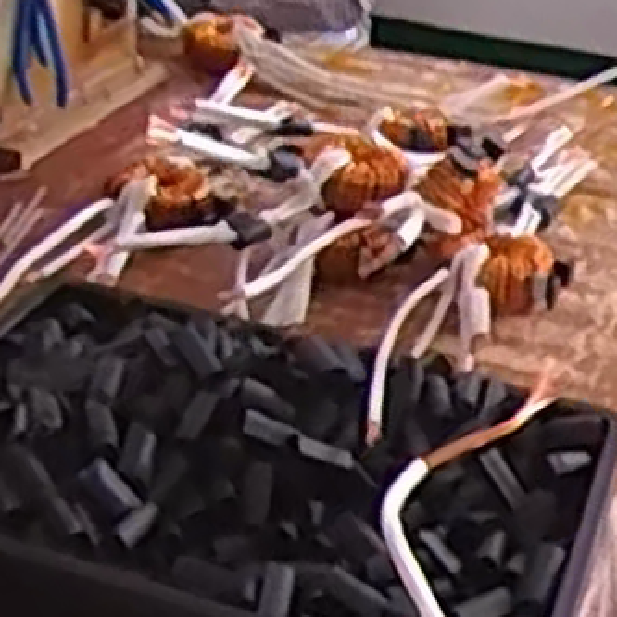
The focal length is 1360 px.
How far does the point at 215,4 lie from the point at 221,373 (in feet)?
2.498

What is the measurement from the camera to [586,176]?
3.701 feet

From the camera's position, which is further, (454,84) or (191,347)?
(454,84)

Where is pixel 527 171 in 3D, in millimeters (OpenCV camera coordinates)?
(176, -110, 1087)

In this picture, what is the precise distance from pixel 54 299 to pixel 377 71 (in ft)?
1.930

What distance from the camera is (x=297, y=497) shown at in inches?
26.53

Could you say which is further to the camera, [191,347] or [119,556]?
[191,347]

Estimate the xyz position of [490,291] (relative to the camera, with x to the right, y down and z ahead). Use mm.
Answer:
(124, -12, 930)

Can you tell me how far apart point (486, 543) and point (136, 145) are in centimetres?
58.7

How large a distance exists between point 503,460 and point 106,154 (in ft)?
1.868

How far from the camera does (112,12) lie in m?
1.213

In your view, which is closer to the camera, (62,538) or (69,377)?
(62,538)

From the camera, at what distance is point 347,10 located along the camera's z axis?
146.0cm

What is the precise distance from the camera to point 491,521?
2.271 feet

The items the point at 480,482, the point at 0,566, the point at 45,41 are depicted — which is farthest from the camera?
the point at 45,41

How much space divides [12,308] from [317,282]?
0.225m

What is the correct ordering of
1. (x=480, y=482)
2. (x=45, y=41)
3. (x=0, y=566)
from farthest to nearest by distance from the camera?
1. (x=45, y=41)
2. (x=480, y=482)
3. (x=0, y=566)

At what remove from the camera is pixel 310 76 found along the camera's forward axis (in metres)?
1.286

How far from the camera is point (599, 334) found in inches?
36.83

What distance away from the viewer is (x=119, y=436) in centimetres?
67.3

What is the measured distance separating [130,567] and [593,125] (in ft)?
2.464

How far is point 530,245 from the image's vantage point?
3.105 ft

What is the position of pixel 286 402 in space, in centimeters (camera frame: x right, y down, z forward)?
(-1.1, 4.8, 69.6)
